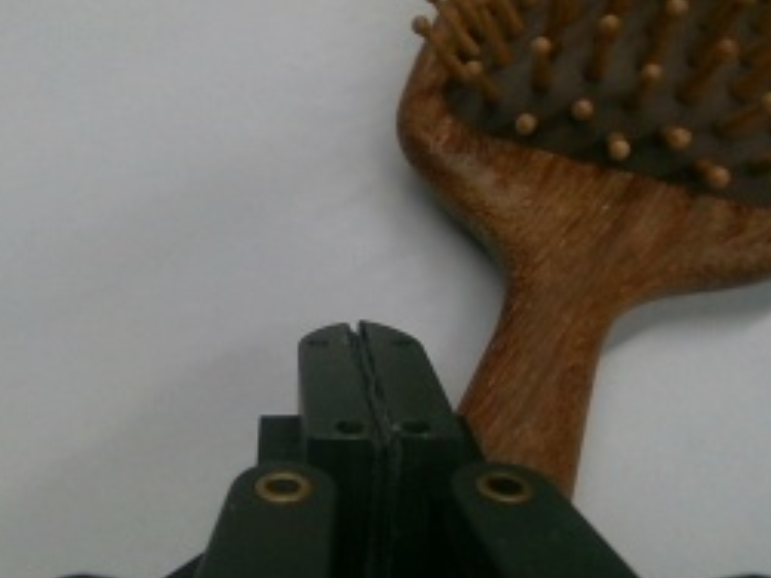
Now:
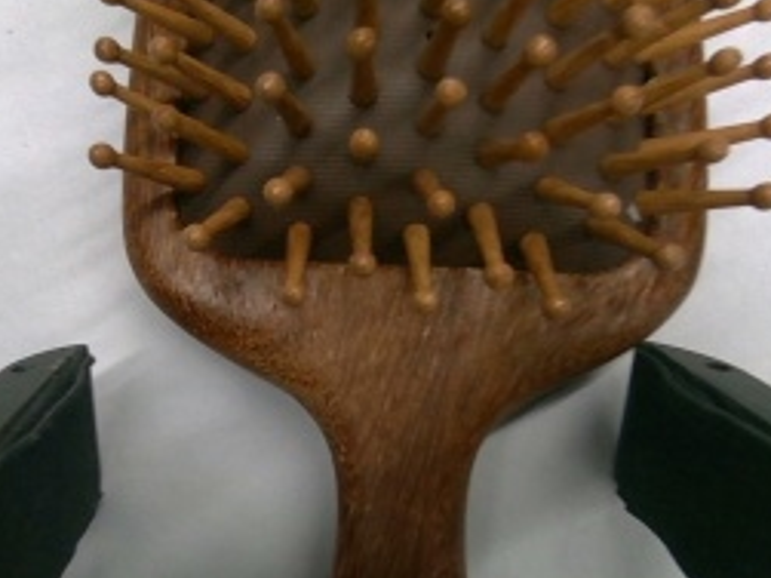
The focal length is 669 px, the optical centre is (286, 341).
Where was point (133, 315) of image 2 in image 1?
[401, 244]
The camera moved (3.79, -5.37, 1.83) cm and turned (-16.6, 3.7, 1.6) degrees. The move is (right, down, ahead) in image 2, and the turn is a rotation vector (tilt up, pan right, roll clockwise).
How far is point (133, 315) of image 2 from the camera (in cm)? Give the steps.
In image 1: (401, 244)
Lens distortion: small
Without the rotation = (401, 244) rotated by (16.6, -3.7, -1.6) degrees = (359, 30)
Shift in y = 30 - 315 = -285 px
Pixels from centre = 30 - 341 = -311 px
Depth = (focal length · move down - pixels from centre · move ahead) / shift = (669 · (-5.37) - (-311) · 1.83) / (-285) = (-3592.53 - (-569.13)) / (-285) = -3023.4 / (-285) = 10.6 cm
